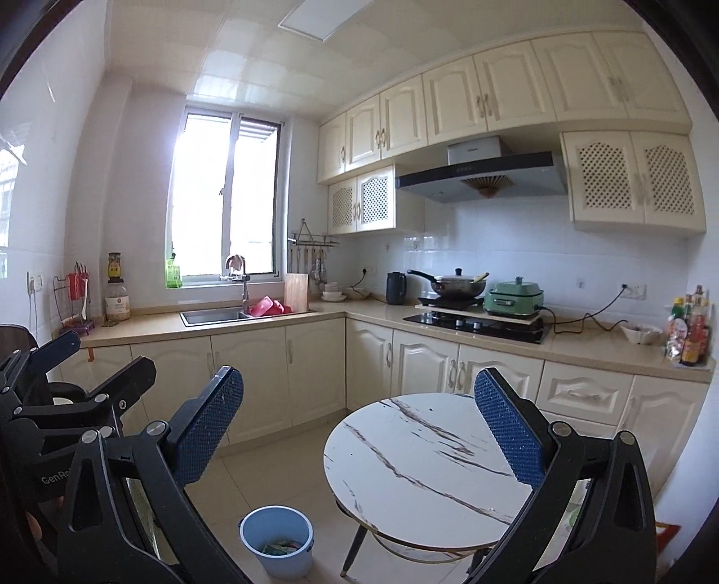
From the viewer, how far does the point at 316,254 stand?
239.2 cm

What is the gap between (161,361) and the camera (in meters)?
1.09

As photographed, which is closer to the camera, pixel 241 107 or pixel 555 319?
pixel 555 319

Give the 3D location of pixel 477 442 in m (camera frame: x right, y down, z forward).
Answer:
(0.297, 0.376, 0.562)

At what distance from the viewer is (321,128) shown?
2297mm

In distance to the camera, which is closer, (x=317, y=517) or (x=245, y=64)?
(x=317, y=517)

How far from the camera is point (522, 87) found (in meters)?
0.89

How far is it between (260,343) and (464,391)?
3.641 feet

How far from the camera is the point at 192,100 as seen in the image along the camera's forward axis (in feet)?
5.24

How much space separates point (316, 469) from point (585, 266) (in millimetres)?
1936

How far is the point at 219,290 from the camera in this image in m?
1.83

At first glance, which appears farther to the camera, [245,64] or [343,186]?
[343,186]

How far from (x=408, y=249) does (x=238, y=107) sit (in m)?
1.94

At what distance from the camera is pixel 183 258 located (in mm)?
1764

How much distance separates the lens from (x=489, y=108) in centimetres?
106.3

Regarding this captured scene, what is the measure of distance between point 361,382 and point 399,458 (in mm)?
1310

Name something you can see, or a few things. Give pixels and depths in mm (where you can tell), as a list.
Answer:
- window [225, 202]
- blue bucket [277, 546]
- stove [477, 325]: 1301 mm
- round marble desk [432, 463]: 507 mm
- pan [454, 284]: 1429 mm
- sink [216, 316]

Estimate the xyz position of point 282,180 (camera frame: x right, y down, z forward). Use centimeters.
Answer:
(-63.6, -93.8, 220.5)
